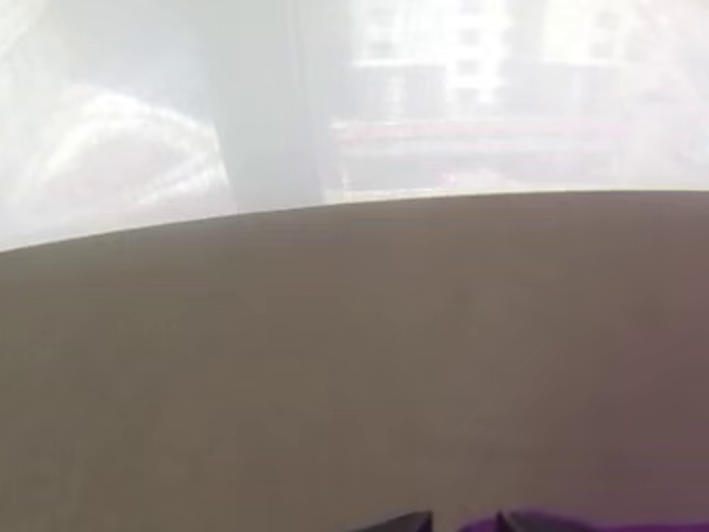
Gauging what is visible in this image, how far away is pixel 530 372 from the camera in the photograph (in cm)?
24.1

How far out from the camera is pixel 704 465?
0.667ft

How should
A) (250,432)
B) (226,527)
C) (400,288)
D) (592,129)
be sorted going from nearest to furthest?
(226,527) < (250,432) < (400,288) < (592,129)

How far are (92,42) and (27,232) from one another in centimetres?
21.3

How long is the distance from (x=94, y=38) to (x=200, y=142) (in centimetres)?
12.9

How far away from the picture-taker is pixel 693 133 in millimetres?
511

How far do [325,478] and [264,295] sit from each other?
93 mm

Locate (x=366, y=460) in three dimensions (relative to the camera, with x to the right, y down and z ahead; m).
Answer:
(0.003, 0.069, 0.222)

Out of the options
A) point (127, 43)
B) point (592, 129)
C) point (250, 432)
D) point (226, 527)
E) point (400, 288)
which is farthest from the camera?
point (592, 129)

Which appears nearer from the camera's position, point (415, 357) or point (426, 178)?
point (415, 357)

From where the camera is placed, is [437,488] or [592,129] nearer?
[437,488]

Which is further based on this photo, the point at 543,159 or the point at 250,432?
the point at 543,159

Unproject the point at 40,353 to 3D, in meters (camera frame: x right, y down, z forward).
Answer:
(-0.148, 0.035, 0.274)

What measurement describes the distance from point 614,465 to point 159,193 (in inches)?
18.02

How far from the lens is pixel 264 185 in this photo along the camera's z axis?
55.6cm

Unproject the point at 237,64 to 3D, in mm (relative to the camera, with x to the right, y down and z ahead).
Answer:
(-93, -157, 480)

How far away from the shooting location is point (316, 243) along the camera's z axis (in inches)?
11.92

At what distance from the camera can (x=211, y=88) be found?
49.2cm

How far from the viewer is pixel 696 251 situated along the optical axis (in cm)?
28.0

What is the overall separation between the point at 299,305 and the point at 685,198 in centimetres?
20.7

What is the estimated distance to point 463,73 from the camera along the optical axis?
0.489 meters

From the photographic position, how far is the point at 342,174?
0.552 m

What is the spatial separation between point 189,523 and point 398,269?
14.0cm
